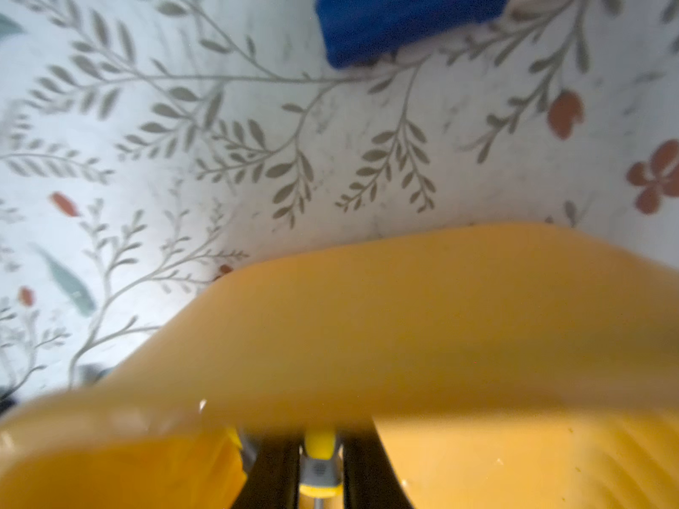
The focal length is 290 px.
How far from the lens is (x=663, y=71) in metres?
0.071

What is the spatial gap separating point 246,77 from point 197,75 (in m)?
0.014

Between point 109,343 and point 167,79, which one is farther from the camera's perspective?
point 109,343

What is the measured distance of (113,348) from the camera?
0.121 meters

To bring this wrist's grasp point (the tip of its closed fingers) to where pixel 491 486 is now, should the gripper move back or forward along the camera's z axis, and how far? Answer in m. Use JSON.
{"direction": "forward", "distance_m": 0.032}

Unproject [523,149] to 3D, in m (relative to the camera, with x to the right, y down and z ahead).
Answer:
(0.050, -0.027, 0.079)

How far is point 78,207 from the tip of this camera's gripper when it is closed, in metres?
0.109

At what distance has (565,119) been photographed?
7.6 centimetres

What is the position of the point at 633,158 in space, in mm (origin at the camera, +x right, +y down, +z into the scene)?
(77, -23, 78)

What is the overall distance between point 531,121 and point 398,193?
0.122 ft

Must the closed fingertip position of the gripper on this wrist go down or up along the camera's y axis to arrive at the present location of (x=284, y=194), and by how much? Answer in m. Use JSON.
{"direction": "up", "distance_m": 0.067}

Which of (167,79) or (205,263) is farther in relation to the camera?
(205,263)

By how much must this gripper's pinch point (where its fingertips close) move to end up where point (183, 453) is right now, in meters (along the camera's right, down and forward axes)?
(-0.050, 0.016, 0.002)

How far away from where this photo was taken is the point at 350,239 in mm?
93

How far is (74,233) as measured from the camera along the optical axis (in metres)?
0.100

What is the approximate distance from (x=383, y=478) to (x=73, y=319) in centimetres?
13.6

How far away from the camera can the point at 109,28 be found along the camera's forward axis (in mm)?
75

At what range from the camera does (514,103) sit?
0.075m

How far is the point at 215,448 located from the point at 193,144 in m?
0.107

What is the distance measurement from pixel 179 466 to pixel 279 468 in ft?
0.191

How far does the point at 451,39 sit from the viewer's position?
0.071 metres

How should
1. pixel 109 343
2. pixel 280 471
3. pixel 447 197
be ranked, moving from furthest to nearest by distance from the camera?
pixel 109 343, pixel 447 197, pixel 280 471

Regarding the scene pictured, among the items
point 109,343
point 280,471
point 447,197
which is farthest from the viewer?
point 109,343

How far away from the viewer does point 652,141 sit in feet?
0.251

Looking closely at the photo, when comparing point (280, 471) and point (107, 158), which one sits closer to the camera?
point (280, 471)

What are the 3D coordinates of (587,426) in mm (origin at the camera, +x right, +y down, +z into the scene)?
(92, 59, 112)

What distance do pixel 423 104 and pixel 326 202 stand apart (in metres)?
0.037
